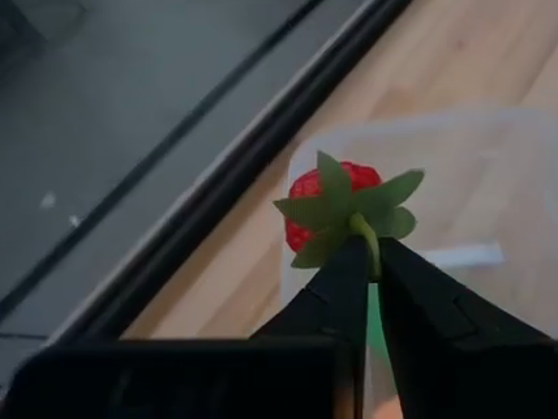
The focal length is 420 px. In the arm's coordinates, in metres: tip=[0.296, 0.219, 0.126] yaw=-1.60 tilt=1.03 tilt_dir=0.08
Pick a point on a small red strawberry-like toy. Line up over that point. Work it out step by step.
Small red strawberry-like toy: pixel (329, 204)
Spot straight below the gripper: (403, 386)
Offset right in the image ~ -0.012 m
Offset up in the image ~ 0.021 m
Image right, in the arm's axes = (cos(yaw), sin(yaw)) = (cos(-1.60), sin(-1.60)) = (-0.029, -1.000)
Image up, in the arm's axes = (-sin(yaw), cos(yaw)) = (1.000, -0.029)
Move = offset right * image right + offset up * image up = -0.012 * (-0.029, -1.000) + 0.021 * (1.000, -0.029) = (0.021, 0.011) m
Goal = tip + move = (0.296, 0.219) + (0.021, 0.011) = (0.317, 0.230) m
Distance to move = sqrt(0.021**2 + 0.011**2) = 0.024 m
Lined up already (within 0.02 m)? 0.024 >= 0.02, so no
